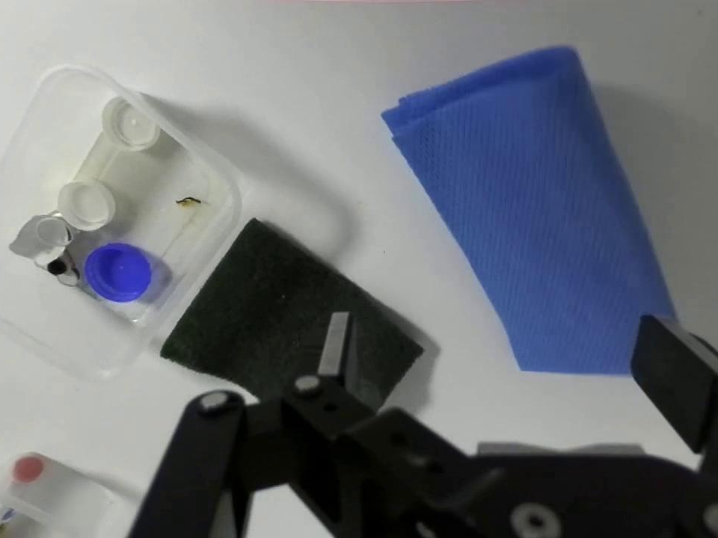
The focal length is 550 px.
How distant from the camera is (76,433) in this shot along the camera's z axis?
43.4cm

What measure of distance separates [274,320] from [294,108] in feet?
0.45

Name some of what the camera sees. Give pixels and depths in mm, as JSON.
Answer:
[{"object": "box", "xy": [155, 209], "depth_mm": 357}, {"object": "cloth", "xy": [542, 224], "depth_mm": 292}]

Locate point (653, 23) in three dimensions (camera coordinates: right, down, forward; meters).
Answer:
(0.164, -0.137, 0.294)

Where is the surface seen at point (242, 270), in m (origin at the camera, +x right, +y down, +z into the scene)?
(-0.073, 0.001, 0.351)

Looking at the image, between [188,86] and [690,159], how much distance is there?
303 mm

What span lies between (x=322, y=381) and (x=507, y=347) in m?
0.29

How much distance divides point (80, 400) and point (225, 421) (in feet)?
1.21

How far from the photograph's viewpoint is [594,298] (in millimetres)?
307

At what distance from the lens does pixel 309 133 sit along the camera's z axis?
0.33 meters

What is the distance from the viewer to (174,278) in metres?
0.38

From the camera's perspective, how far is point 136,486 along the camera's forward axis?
17.83 inches

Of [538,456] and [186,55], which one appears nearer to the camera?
[538,456]

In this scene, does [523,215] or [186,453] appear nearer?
[186,453]

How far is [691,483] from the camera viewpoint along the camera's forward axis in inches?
3.09

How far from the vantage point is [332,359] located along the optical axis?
0.14m

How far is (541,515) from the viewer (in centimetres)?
7.1
